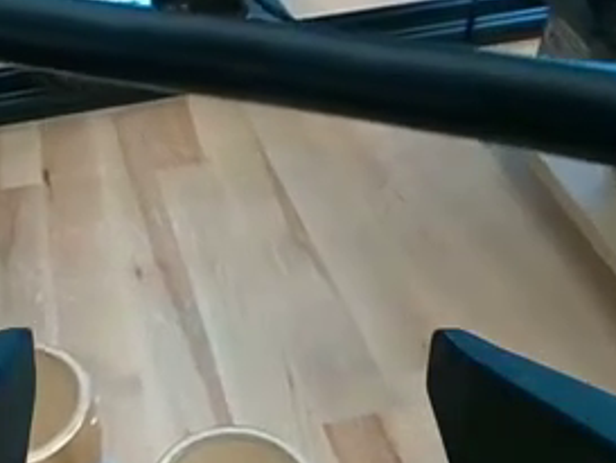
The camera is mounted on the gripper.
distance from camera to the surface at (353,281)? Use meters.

0.478 m

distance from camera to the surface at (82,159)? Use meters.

0.574 m

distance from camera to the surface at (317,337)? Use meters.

0.439 m

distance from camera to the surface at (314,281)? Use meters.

0.477 m

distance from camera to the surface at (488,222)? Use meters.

0.529 m

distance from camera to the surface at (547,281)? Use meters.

0.487 m

